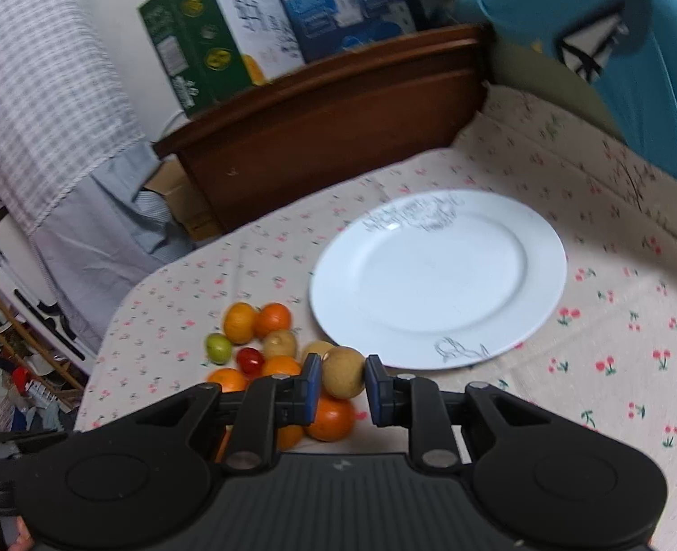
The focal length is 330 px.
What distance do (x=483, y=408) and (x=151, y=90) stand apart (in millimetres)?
986

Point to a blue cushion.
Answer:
(636, 72)

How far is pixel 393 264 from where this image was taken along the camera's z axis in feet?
0.934

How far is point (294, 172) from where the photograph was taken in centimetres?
46.0

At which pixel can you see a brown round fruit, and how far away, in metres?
[344,371], 0.142 metres

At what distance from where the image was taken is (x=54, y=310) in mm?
648

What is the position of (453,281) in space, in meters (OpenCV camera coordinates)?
(0.087, 0.004, 0.245)

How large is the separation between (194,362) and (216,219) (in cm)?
29.4

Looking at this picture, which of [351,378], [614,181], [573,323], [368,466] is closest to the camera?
[368,466]

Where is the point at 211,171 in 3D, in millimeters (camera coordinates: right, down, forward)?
(-188, -155, 453)

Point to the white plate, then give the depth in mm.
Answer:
[440, 277], 253 mm

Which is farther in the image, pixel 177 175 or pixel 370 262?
pixel 177 175

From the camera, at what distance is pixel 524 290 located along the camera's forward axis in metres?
0.205

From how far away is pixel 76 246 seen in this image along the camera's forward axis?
1.763 ft

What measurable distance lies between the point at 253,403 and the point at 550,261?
8.88 inches

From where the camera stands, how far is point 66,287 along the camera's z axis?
0.559 m

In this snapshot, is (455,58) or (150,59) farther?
(150,59)

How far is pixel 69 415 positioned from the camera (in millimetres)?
606

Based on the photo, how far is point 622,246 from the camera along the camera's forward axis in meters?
0.200

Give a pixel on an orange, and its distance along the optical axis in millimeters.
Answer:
(329, 418), 175 millimeters

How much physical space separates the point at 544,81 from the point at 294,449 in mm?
395
